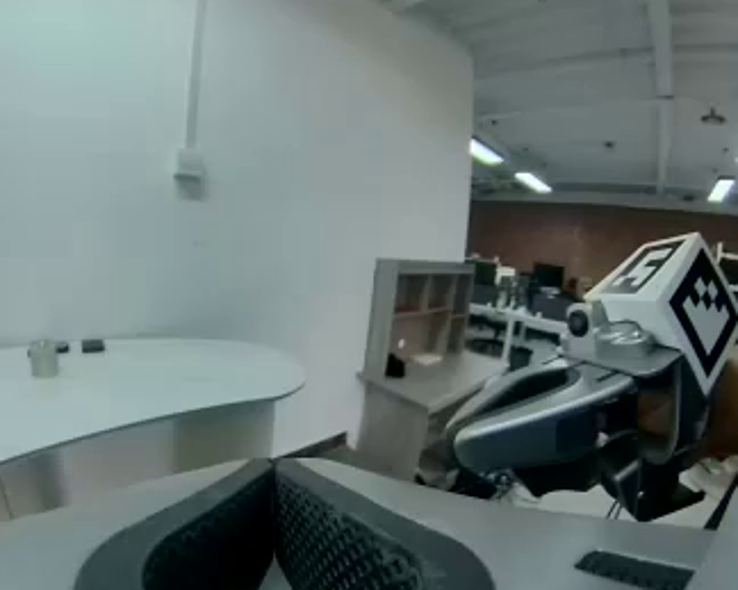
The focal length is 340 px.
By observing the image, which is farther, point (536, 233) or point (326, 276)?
point (536, 233)

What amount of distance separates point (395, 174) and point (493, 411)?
1736 millimetres

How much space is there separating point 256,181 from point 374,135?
0.72 meters

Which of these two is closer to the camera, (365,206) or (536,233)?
(365,206)

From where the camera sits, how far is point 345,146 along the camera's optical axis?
1.50 metres

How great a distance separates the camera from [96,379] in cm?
62.9

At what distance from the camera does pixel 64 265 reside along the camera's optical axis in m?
0.74

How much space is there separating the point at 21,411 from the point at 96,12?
45.67 inches

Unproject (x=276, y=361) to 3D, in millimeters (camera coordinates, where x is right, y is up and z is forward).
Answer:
(-266, -199, 983)

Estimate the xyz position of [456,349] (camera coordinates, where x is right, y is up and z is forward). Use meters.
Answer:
(0.611, -0.373, 2.449)

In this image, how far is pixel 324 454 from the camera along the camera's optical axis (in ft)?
5.92

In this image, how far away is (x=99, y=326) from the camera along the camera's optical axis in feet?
2.79

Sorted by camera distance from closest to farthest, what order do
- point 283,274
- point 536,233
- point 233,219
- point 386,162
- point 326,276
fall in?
point 233,219
point 283,274
point 326,276
point 386,162
point 536,233

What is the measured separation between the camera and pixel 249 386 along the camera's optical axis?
795mm

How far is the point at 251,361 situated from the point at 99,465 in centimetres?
57.0

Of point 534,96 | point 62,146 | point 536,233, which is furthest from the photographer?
point 536,233

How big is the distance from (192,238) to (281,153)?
496mm

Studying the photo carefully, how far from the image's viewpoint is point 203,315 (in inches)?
44.59

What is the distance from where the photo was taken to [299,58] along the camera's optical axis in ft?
4.06

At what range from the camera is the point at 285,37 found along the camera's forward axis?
3.841 ft

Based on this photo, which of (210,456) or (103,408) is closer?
(103,408)

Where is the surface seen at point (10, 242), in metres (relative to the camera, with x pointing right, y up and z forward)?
(-0.969, 0.153, 0.608)

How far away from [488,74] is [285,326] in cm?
272.2
